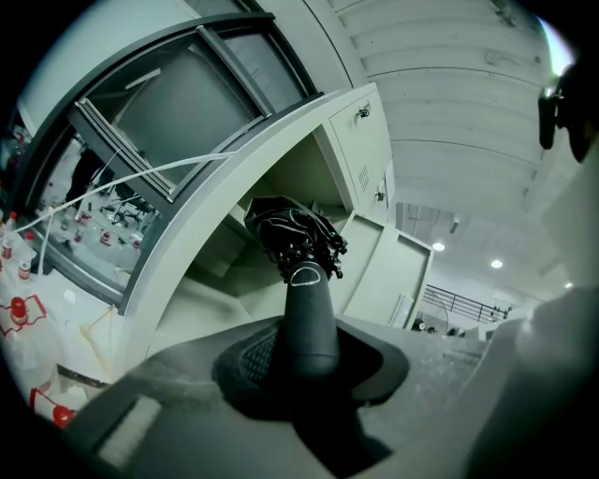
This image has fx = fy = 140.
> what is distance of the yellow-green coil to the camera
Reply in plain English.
I can't spot any yellow-green coil.
